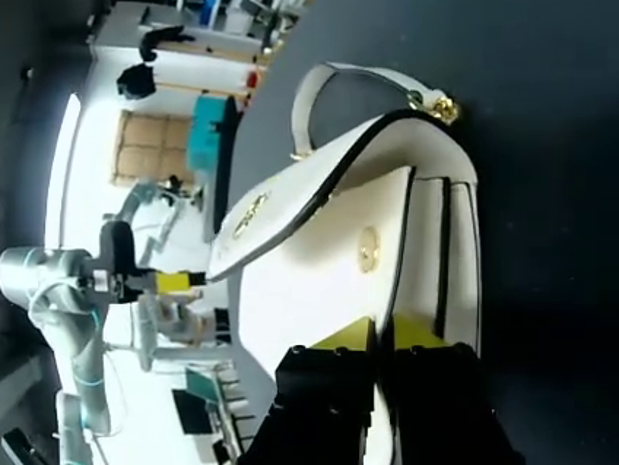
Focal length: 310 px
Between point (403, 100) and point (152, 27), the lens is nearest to point (403, 100).
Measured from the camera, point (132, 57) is 2776 millimetres away.
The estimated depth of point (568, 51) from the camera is 64 millimetres.
